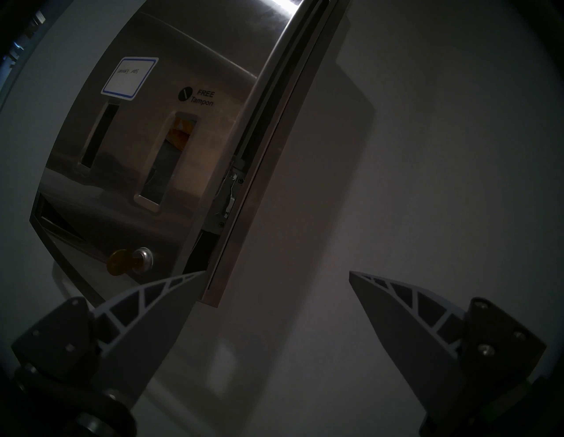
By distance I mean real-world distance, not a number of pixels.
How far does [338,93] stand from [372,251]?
1.022 ft

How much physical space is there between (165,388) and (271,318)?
240mm

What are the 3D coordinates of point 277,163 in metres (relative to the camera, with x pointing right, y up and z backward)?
(-0.001, 0.092, -0.369)

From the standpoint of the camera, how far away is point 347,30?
397 millimetres

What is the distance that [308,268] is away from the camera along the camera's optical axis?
15.05 inches

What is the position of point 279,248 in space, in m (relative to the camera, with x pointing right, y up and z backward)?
(0.002, -0.056, -0.372)

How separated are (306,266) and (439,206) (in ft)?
0.922

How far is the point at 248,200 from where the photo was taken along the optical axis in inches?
13.03

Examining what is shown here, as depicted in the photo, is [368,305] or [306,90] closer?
[368,305]

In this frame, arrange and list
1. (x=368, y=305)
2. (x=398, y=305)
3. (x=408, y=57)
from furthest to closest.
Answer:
(x=408, y=57) > (x=368, y=305) > (x=398, y=305)

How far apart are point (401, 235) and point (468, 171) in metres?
0.174

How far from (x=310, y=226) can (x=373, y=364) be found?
274 mm

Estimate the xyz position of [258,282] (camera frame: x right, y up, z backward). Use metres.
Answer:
(-0.033, -0.113, -0.365)

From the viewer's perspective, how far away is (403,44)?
426 millimetres

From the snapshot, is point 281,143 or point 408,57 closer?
point 281,143

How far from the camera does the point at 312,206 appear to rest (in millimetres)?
383

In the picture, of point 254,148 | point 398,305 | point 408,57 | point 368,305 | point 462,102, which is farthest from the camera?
point 408,57

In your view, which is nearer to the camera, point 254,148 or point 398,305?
point 398,305

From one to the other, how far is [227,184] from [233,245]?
0.097m

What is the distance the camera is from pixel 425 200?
39.3 centimetres

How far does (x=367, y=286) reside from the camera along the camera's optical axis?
0.092 m

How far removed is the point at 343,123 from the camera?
394 mm

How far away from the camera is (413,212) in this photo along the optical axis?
40.2 cm
